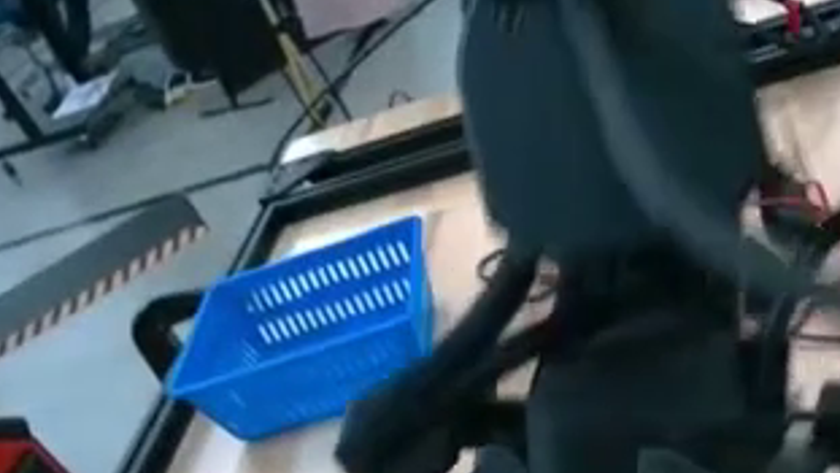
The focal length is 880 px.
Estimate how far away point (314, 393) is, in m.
0.501
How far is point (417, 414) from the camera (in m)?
0.256
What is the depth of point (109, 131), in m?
4.295
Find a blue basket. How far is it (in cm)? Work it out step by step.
Position in the image: (295, 379)
Edge pixels: (169, 384), (428, 298)
Apparent span = sqrt((428 - 169)^2 + (384 - 298)^2) = 273 px
Actual span: about 15.6 cm
Depth = focal length * actual span / apparent span = 880 * 15.6 / 273 = 50.3 cm
